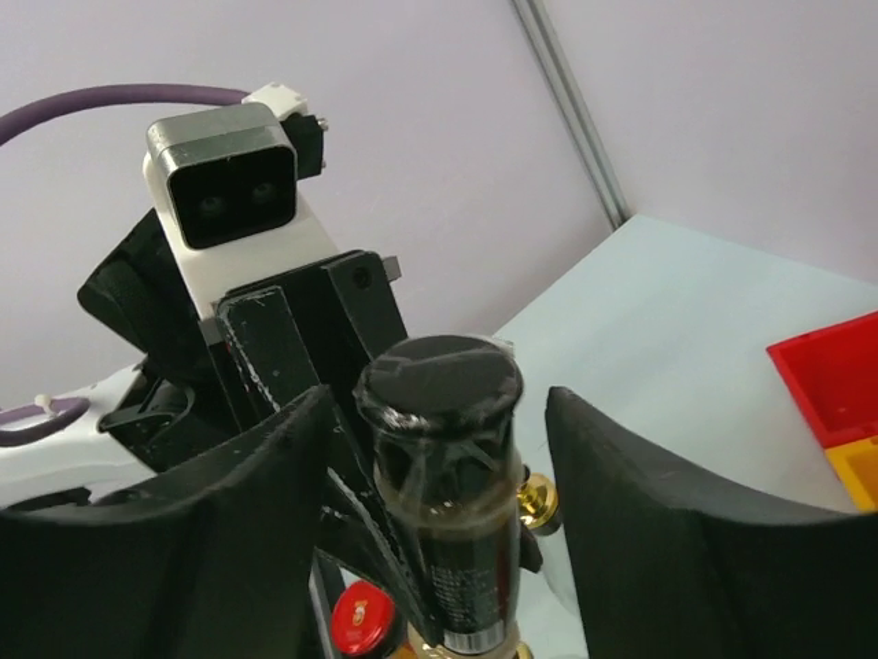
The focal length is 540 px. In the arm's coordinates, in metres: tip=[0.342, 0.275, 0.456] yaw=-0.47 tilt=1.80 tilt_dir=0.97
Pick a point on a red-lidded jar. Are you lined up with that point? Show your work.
Red-lidded jar: at (371, 628)
Where the gripper would land if lowered straight down: (440, 393)
Error right in the image ≈ -0.244 m
Error up in the image ≈ 0.115 m (measured in the arm's xy plane; from this camera angle, the point appears below the landing spot)
Image right, in the arm's axes = (cos(yaw), sin(yaw)) = (cos(-0.47), sin(-0.47)) = (0.892, -0.453)
Image up, in the arm's axes = (-sin(yaw), cos(yaw)) = (0.453, 0.892)
Move = error right × image right + error up × image up = -0.244 × (0.892, -0.453) + 0.115 × (0.453, 0.892) = (-0.166, 0.213) m
New position = tip + move = (0.342, 0.275) + (-0.166, 0.213) = (0.176, 0.488) m
Length of the move = √((-0.166)² + 0.213²) = 0.270 m
Lined up (within 0.02 m)? 0.270 ≥ 0.02, so no
